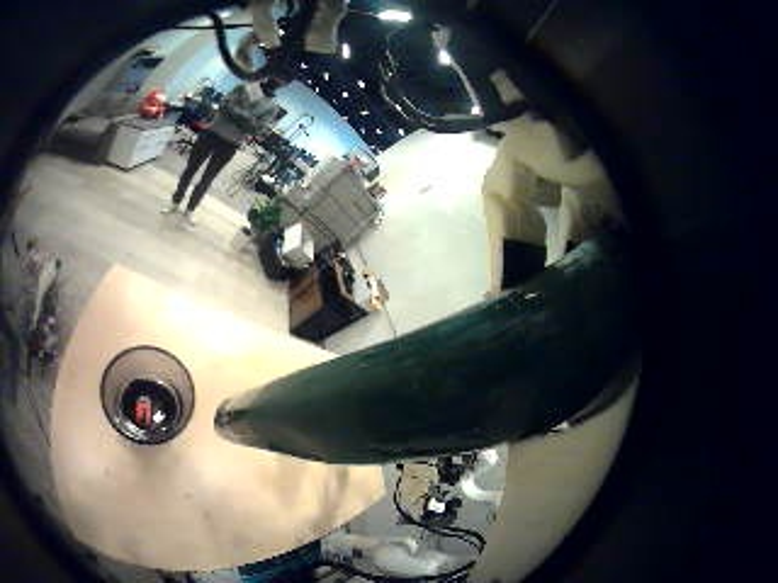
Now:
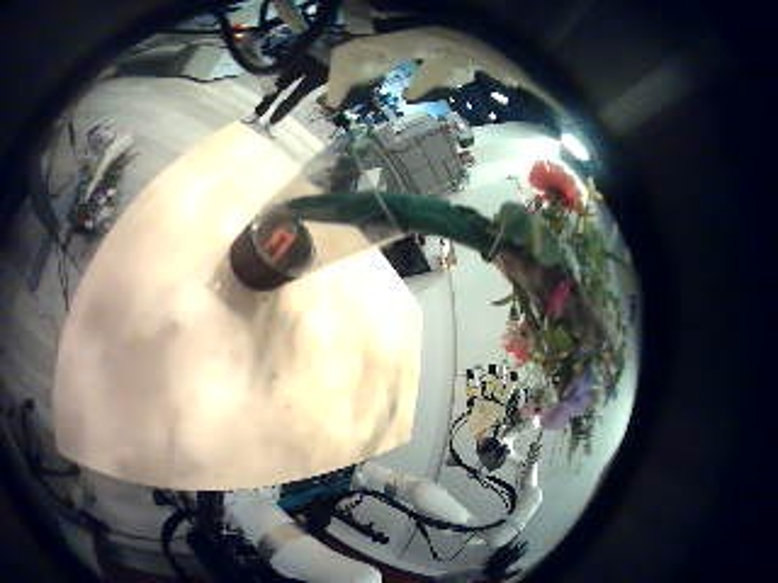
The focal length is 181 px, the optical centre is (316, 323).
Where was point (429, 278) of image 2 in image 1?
[367, 321]
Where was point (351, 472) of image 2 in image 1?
[317, 546]
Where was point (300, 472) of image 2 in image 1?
[243, 557]
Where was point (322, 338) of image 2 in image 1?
[222, 456]
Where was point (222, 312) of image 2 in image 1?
[131, 457]
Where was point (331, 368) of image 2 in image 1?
[242, 477]
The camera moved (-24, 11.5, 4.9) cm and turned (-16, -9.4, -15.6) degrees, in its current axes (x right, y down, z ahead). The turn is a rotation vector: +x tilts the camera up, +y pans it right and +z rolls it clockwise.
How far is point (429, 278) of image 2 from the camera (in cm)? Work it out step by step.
Match in image 1: (367, 321)
Lens distortion: too large to triangulate
Estimated depth ~ 151.3 cm
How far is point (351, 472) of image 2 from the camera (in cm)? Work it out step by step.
Match in image 1: (317, 546)
Lens distortion: too large to triangulate
Estimated depth ~ 50.6 cm
